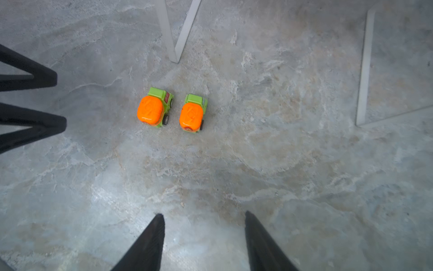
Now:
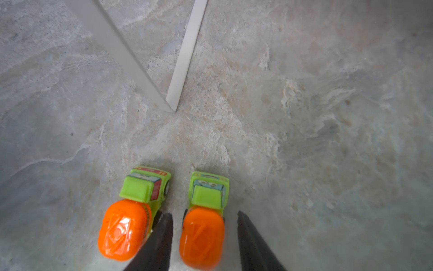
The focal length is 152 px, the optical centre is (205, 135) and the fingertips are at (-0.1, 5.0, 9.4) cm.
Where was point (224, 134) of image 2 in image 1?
[206, 78]
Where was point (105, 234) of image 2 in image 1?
[141, 109]
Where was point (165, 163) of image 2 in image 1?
[170, 91]
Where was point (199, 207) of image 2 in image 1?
[190, 102]
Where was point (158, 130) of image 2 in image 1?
[166, 72]
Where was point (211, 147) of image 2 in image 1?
[198, 85]
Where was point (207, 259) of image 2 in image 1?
[192, 122]
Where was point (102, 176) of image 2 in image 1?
[130, 96]
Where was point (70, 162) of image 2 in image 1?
[110, 86]
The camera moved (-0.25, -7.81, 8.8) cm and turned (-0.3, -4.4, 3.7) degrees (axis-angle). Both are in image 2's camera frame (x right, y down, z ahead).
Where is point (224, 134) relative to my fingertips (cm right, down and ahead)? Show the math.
In image 1: (206, 78)
Lens distortion: small, but non-square pixels can throw off triangulation
Depth ≈ 13.1 cm
Right of the camera = (x - centre x) · depth / focal length = (224 - 205) · 13.1 / 152 = 1.6 cm
Down from the camera = (y - centre y) · depth / focal length = (134 - 135) · 13.1 / 152 = -0.1 cm
Offset = (right, down, depth) - fingertips = (1.6, -0.1, 13.1) - (-0.1, 5.0, 9.4) = (1.7, -5.1, 3.7) cm
Would closing now pinch that exact spot? no
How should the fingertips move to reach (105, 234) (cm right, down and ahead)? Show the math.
In image 1: (141, 109)
Lens distortion: small
Without the rotation = (141, 109) rotated by (0.3, 4.4, -3.7) degrees = (153, 113)
Parallax in y = 113 - 234 = -121 px
Pixels from centre = 113 - 135 = -22 px
Depth = (focal length · move down - pixels from centre · move ahead) / parallax = (152 · (-7.81) - (-22) · 8.8) / (-121) = (-1187.12 - (-193.6)) / (-121) = -993.52 / (-121) = 8.2 cm
Right of the camera ≈ -5.4 cm
Down from the camera ≈ 5.1 cm
Offset = (right, down, depth) - fingertips = (-5.4, 5.1, 8.2) - (-0.1, 5.0, 9.4) = (-5.3, 0.1, -1.2) cm
Would closing now pinch that exact spot? no
